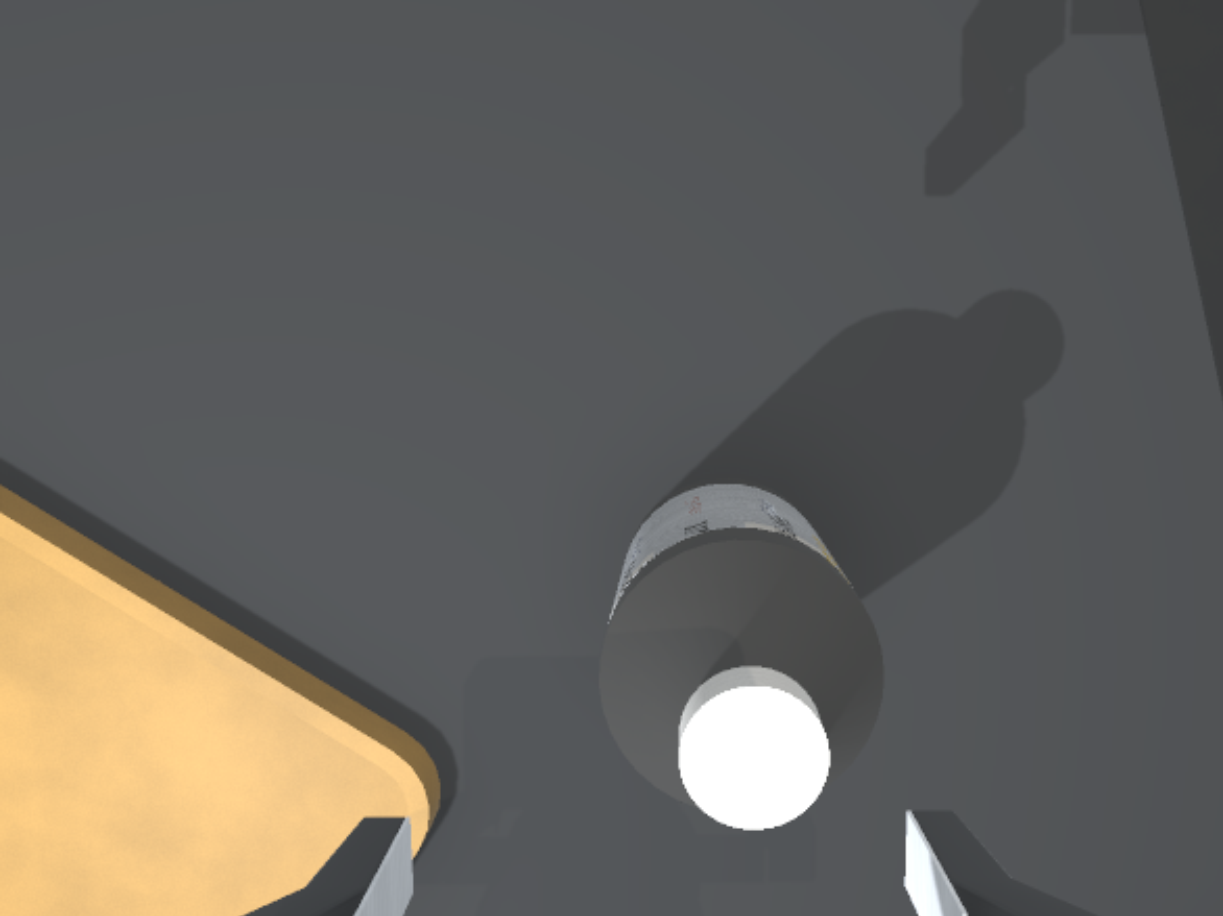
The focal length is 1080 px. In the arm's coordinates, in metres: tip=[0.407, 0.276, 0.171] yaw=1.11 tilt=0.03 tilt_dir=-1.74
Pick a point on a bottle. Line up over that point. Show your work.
Bottle: at (739, 656)
Where the gripper would land: (669, 660)
Offset right in the picture: about 0.015 m
Offset up in the picture: about 0.004 m
Picture right, in the arm's axes = (cos(yaw), sin(yaw)) = (cos(1.11), sin(1.11)) = (0.445, 0.896)
Picture up, in the arm's axes = (-sin(yaw), cos(yaw)) = (-0.896, 0.445)
Move = offset right * picture right + offset up * picture up = 0.015 * (0.445, 0.896) + 0.004 * (-0.896, 0.445) = (0.003, 0.015) m
New position = tip + move = (0.407, 0.276) + (0.003, 0.015) = (0.410, 0.291) m
Length of the move = sqrt(0.003^2 + 0.015^2) = 0.015 m
Already lined up (within 0.02 m)? 0.015 < 0.02, so yes
